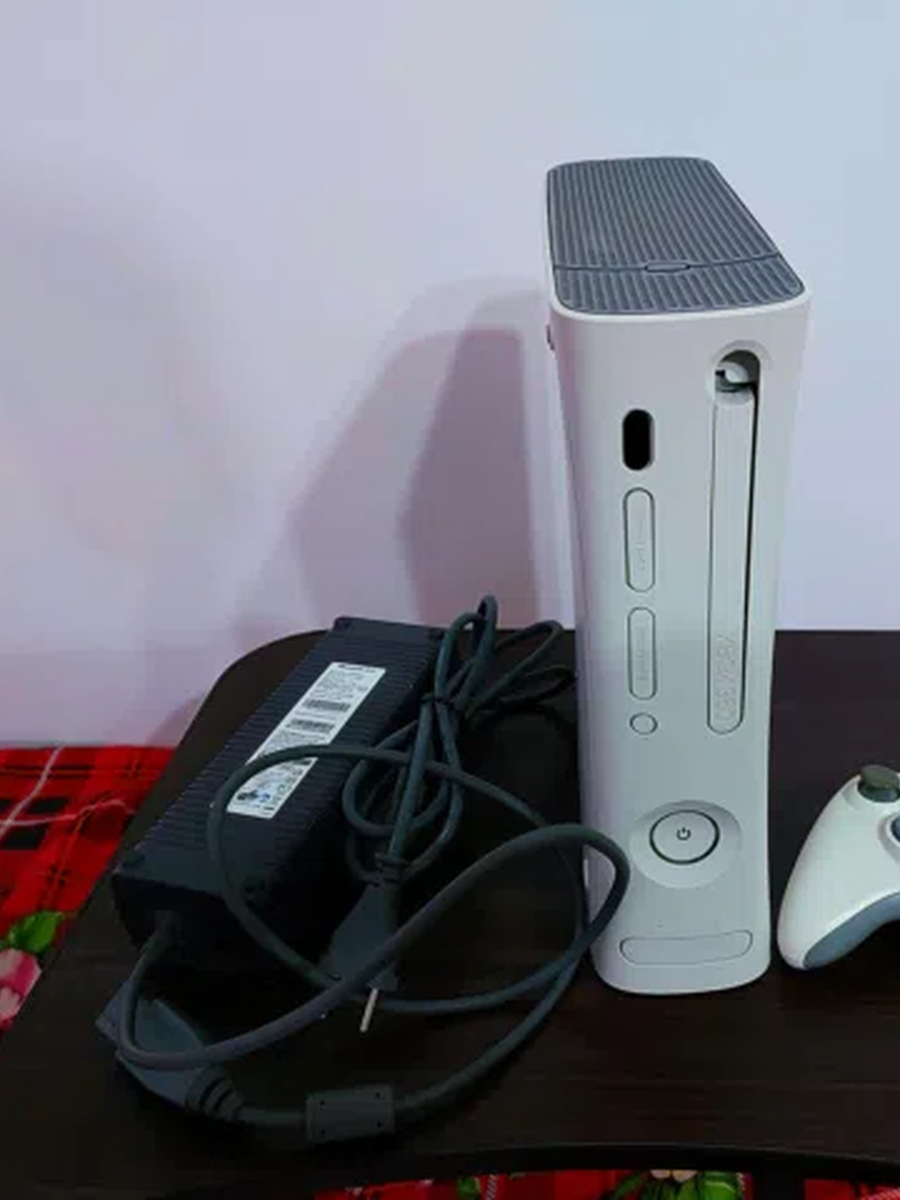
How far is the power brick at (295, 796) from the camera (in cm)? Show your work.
Edges: (427, 627), (139, 940)
Actual span ≈ 22.9 cm
Apparent span = √((427 − 139)² + (940 − 627)²) = 425 px
Focal length ≈ 1060 px
Depth = focal length × actual span / apparent span = 1060 × 22.9 / 425 = 57.1 cm
